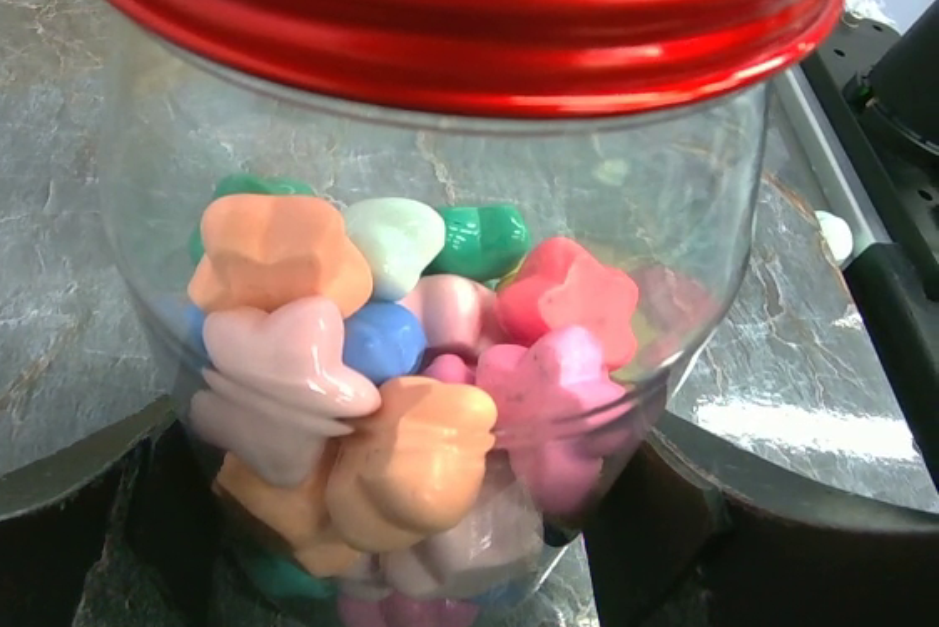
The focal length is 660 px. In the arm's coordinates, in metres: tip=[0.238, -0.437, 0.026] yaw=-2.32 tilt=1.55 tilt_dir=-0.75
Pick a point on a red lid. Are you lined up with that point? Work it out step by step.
Red lid: pixel (473, 2)
Going straight down, the gripper lands at: (394, 408)
Gap right in the image: about -0.013 m, ignoring height (the point only appears right of the landing spot because of the viewpoint)
Gap up in the image: about -0.026 m, ignoring height (the point only appears above the landing spot because of the viewpoint)
Image right, in the arm's axes = (cos(yaw), sin(yaw)) = (cos(-2.32), sin(-2.32)) = (-0.681, -0.732)
Image up, in the arm's axes = (-sin(yaw), cos(yaw)) = (0.732, -0.681)
Move = gap right * image right + gap up * image up = -0.013 * (-0.681, -0.732) + (-0.026) * (0.732, -0.681) = (-0.010, 0.027) m
Target = tip + move = (0.238, -0.437) + (-0.010, 0.027) = (0.228, -0.410) m
Distance to move = sqrt((-0.010)^2 + 0.027^2) = 0.029 m
Lined up (within 0.02 m)? 0.029 >= 0.02, so no
